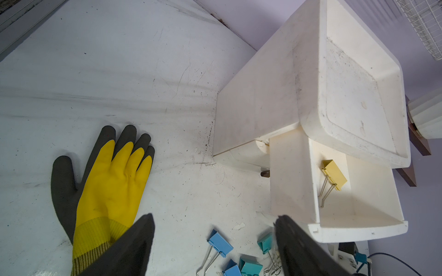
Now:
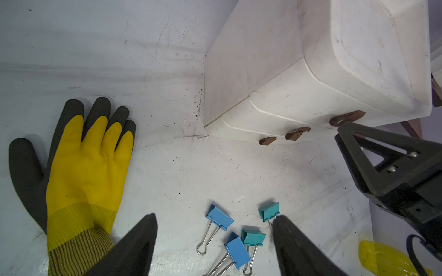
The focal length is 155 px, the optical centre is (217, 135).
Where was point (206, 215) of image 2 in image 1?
[208, 240]
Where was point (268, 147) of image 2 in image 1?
[269, 179]
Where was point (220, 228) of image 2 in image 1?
[220, 254]
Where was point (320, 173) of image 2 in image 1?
hidden
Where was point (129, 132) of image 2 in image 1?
[149, 156]
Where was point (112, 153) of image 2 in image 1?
[133, 174]
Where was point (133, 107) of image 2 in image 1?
[154, 135]
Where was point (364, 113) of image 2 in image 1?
moved
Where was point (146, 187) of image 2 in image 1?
[157, 207]
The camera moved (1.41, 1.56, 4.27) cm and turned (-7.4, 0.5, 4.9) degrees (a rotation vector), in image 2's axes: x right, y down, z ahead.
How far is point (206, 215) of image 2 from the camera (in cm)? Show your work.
In image 1: (208, 240)
Lens distortion: small, but non-square pixels can throw off triangulation
Depth ~ 29.6 cm
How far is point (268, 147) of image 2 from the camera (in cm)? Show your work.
In image 1: (269, 179)
Lens distortion: small
Corrected for the turn = (269, 179) rotated by (7.4, -0.5, -4.9) degrees = (269, 154)
Disparity in y = 154 - 147 = 7 px, too small to triangulate
Depth ~ 41.0 cm
